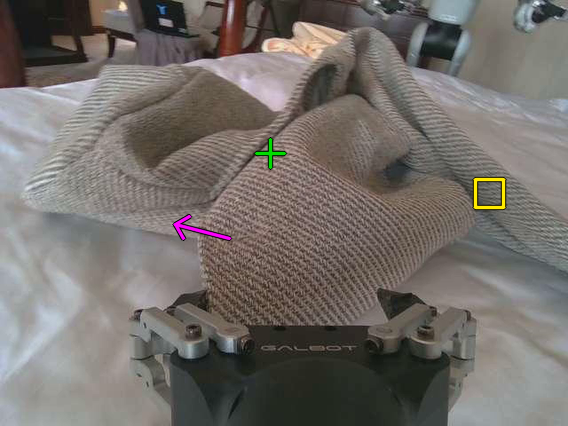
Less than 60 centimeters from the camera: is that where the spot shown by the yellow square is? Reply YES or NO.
YES

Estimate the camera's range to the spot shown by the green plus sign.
24.9 centimeters

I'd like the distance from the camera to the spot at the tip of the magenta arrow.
28.3 centimeters

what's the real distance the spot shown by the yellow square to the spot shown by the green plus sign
20.2 centimeters

